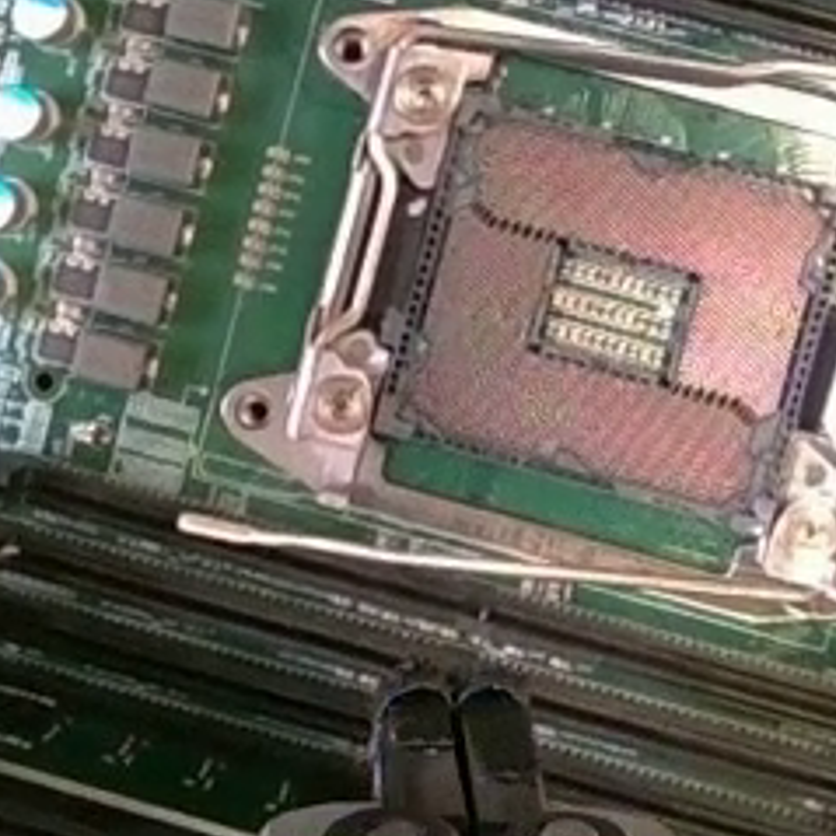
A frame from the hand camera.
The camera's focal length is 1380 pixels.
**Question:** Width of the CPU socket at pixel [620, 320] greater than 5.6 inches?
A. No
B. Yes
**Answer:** A

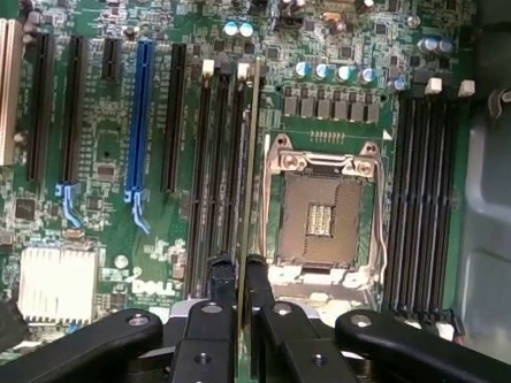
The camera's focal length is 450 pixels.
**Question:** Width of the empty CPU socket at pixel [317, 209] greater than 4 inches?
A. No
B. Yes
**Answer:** A

